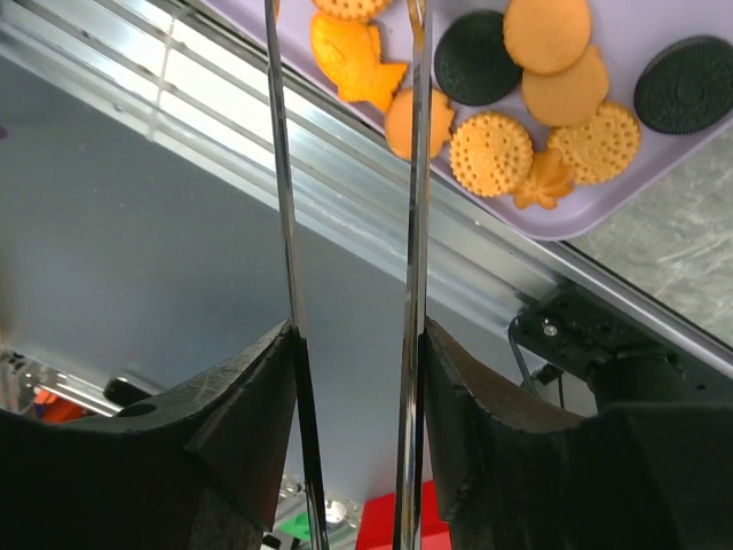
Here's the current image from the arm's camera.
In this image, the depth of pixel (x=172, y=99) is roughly 293 millimeters.
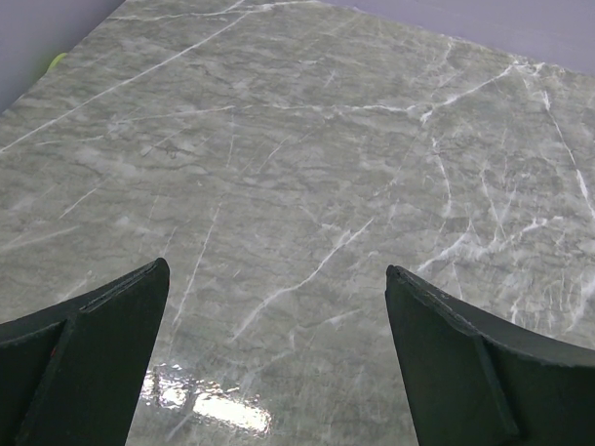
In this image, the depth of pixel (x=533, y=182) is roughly 320 millimeters.
